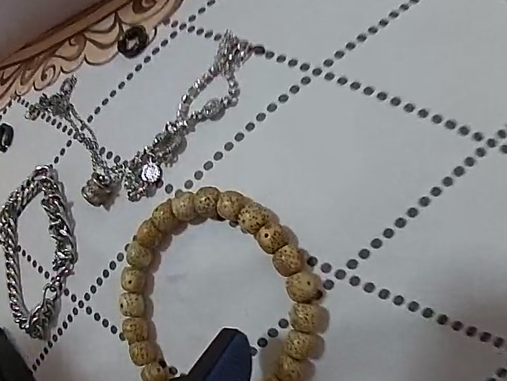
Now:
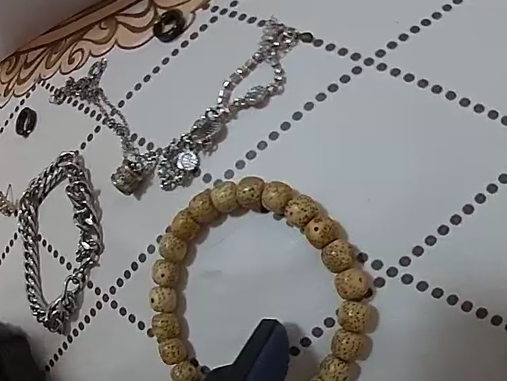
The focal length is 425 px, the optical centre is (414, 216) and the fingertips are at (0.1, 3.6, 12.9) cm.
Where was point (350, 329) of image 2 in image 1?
[300, 330]
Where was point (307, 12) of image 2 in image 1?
[261, 24]
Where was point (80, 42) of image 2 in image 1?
[51, 59]
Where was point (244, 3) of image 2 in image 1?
[201, 17]
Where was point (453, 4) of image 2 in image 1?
[400, 11]
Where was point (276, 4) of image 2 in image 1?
[231, 18]
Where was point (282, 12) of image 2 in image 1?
[237, 26]
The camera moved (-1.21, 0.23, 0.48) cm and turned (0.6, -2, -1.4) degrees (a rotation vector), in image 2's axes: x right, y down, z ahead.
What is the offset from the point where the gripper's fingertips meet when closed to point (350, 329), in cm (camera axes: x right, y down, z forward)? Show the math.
Match in image 1: (300, 330)
Lens distortion: too large to triangulate
Estimated depth: about 11.5 cm
Right of the camera: about -1.8 cm
Down from the camera: about 3.2 cm
From the fingertips = (right, down, depth) - fingertips = (-1.8, 3.2, 11.5) - (0.1, 3.6, 12.9) = (-1.9, -0.4, -1.4) cm
If I closed now, would that point be between the fingertips? yes
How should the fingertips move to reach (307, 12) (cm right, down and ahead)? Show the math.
Match in image 1: (261, 24)
Lens distortion: too large to triangulate
Estimated depth: about 13.5 cm
Right of the camera: about -3.8 cm
Down from the camera: about -7.3 cm
From the fingertips = (right, down, depth) - fingertips = (-3.8, -7.3, 13.5) - (0.1, 3.6, 12.9) = (-3.9, -10.9, 0.6) cm
If I closed now, would that point be between the fingertips? no
